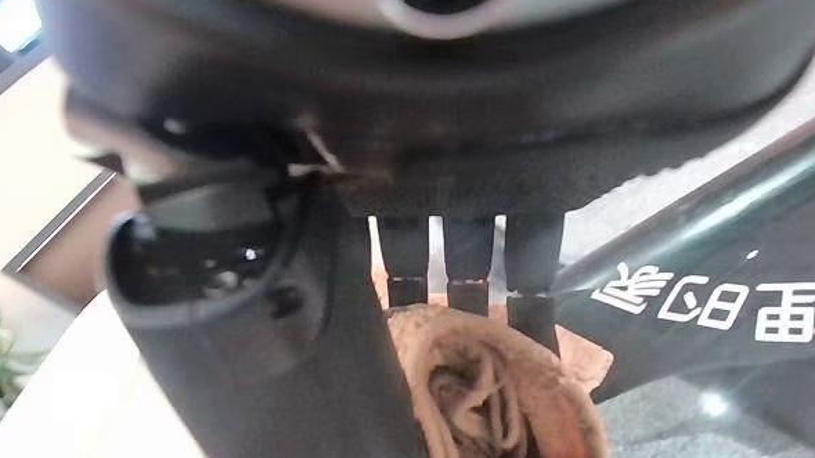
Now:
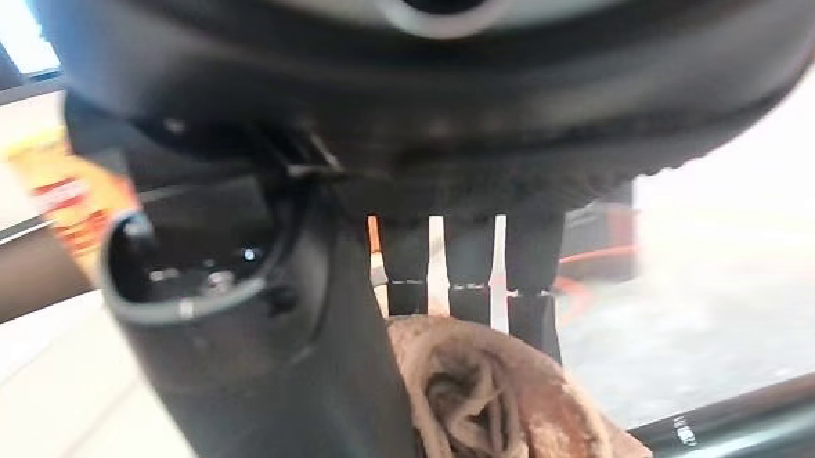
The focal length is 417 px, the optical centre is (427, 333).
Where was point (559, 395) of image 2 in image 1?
moved
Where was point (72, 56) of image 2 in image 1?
on the gripper
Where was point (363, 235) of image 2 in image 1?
on the gripper
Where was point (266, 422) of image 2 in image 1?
on the gripper
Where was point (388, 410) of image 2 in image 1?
on the gripper
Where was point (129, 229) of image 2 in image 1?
on the gripper
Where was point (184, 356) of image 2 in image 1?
on the gripper
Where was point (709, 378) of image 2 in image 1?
[787, 109]
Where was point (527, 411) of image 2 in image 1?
moved
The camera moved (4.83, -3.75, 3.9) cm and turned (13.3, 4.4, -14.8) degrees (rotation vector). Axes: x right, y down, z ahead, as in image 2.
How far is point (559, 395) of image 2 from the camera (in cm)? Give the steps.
Match in image 1: it moved, so can't triangulate
Estimated depth ≈ 8.9 cm
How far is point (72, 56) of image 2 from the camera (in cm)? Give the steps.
Match in image 1: it moves with the camera, so can't triangulate
Estimated depth ≈ 4.1 cm
